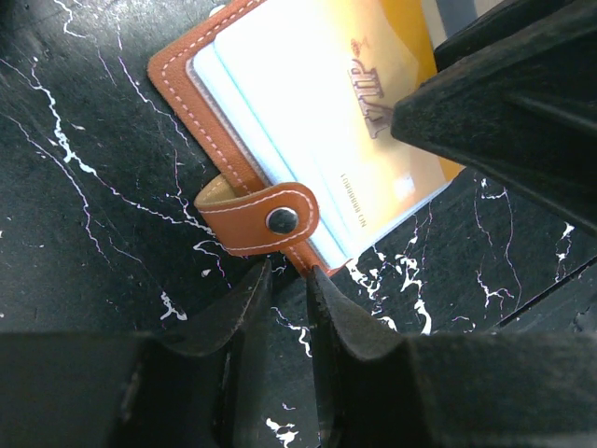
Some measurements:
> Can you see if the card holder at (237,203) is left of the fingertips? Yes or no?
yes
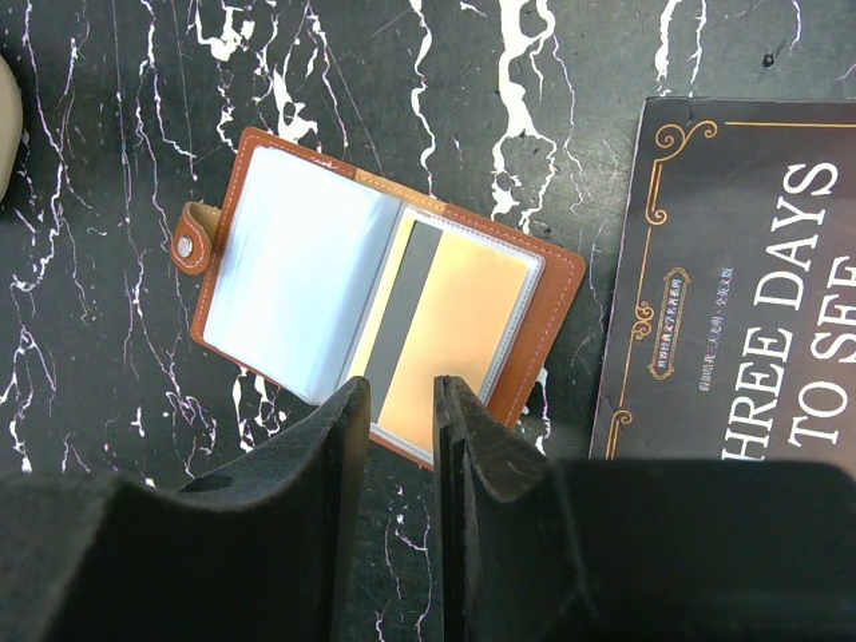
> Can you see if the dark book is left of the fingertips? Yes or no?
no
